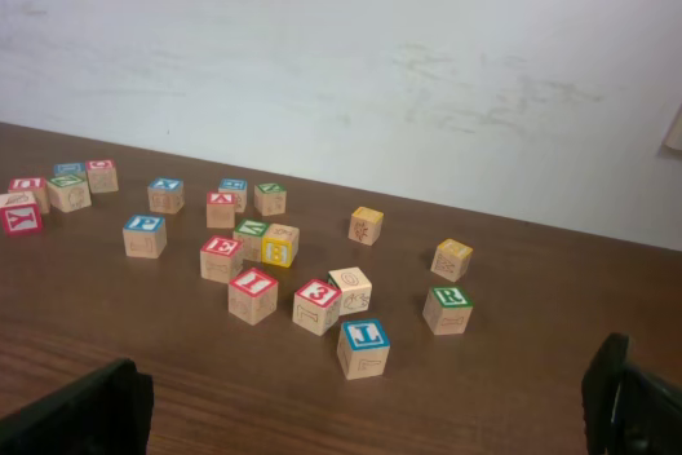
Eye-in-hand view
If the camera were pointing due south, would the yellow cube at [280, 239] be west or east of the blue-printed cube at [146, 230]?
West.
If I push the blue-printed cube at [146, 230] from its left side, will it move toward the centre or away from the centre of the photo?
Toward the centre.
